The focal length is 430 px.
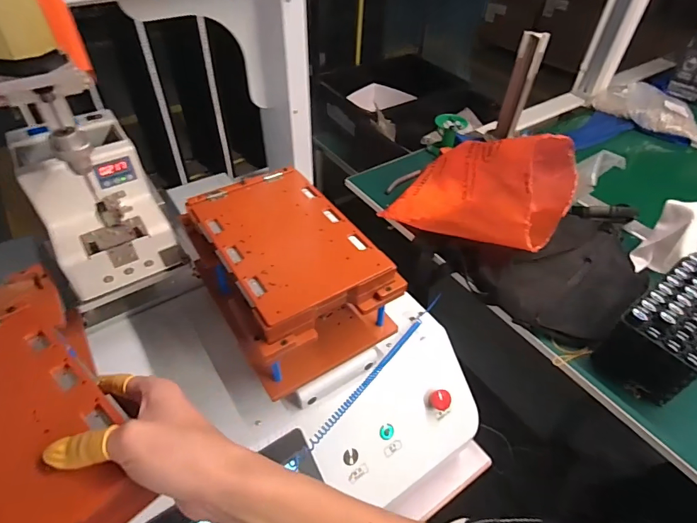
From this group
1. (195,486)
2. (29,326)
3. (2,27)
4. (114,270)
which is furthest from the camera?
(114,270)

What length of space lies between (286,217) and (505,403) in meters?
0.944

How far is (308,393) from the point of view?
0.539m

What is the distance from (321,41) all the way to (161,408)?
148.2cm

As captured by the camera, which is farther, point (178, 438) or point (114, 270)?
point (114, 270)

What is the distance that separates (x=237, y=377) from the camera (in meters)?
0.588

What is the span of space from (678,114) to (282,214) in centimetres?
104.1

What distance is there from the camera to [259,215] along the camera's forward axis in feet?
1.829

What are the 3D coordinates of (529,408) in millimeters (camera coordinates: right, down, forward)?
(476, 386, 1124)

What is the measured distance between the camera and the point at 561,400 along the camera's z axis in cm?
102.8

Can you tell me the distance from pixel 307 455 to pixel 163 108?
1.214m

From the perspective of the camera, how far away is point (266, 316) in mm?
440

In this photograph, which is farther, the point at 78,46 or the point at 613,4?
the point at 613,4

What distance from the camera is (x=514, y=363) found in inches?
45.50

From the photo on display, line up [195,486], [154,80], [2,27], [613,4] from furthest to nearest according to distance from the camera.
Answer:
1. [154,80]
2. [613,4]
3. [2,27]
4. [195,486]

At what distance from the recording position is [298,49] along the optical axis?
2.130 ft

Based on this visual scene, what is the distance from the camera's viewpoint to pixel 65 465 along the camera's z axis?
26.9 cm

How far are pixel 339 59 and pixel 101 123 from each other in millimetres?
1349

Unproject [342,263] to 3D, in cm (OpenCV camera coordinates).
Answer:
(-0.7, 0.2, 49.6)

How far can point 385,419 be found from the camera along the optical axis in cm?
59.5

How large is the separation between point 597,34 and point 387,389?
3.700ft

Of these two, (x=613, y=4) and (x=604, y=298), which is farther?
(x=613, y=4)

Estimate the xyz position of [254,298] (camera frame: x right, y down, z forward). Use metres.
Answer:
(-0.100, 0.040, 0.455)
